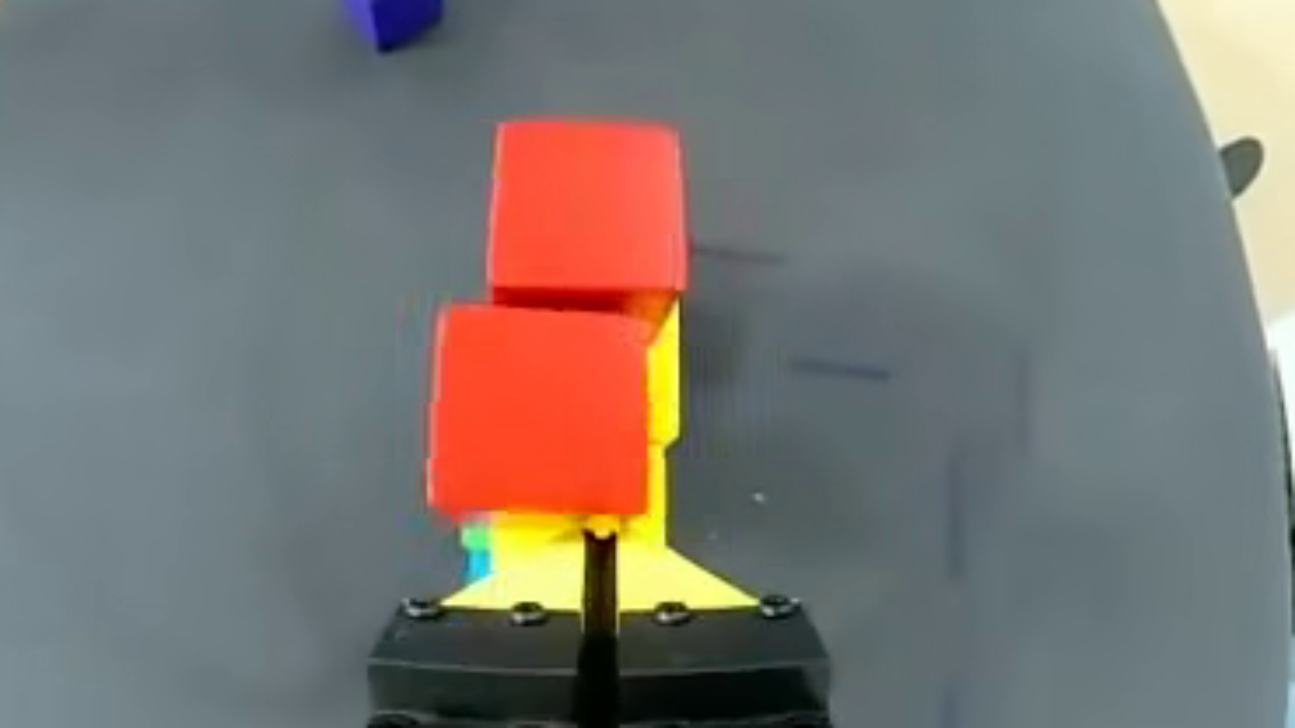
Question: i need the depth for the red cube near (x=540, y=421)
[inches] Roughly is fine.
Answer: 4

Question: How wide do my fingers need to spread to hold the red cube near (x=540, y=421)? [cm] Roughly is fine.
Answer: 3

